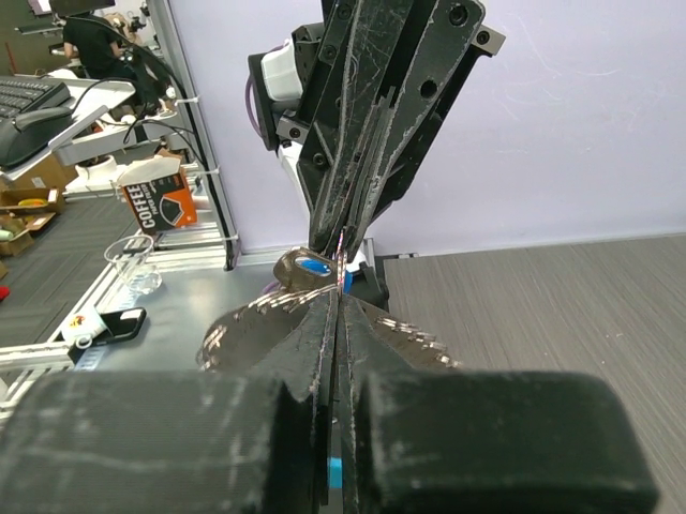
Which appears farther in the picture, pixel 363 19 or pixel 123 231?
pixel 123 231

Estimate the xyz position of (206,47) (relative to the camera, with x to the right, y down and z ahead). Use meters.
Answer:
(-0.227, -0.343, 0.682)

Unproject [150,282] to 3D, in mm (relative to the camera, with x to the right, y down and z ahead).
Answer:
(-389, 51, 837)

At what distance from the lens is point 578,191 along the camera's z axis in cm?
83.1

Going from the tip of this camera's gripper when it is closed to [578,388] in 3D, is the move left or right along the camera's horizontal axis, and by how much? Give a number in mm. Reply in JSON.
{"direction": "right", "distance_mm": 22}

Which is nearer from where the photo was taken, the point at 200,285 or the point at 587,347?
the point at 587,347

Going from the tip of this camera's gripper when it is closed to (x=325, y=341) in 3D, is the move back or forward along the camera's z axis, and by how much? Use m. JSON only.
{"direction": "back", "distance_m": 0.050}

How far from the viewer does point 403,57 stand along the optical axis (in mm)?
177

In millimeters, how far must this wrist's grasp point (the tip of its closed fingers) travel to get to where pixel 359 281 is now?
398

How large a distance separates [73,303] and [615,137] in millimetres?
2462

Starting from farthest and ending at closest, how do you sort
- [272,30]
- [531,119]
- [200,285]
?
1. [200,285]
2. [531,119]
3. [272,30]

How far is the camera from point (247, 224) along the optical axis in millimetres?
872

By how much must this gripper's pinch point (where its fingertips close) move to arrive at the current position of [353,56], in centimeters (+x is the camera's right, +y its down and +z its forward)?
(0.6, -10.0, 2.1)

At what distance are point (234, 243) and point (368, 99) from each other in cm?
74.6

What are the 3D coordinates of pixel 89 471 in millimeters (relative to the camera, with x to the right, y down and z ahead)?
(-18, 15, 30)

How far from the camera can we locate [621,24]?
0.66 m

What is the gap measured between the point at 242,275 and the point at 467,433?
0.83 metres

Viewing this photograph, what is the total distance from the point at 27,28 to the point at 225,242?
12.899 feet

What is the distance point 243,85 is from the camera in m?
0.71

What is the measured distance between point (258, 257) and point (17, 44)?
3.88 metres

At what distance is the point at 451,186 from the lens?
828 millimetres

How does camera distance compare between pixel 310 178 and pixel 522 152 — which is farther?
pixel 522 152

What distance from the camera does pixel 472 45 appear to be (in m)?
0.19

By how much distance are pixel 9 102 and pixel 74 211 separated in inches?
125.06

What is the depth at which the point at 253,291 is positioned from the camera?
79.0 centimetres

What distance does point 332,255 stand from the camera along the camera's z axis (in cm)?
16.3

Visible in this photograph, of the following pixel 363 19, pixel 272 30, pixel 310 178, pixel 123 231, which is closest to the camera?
pixel 363 19
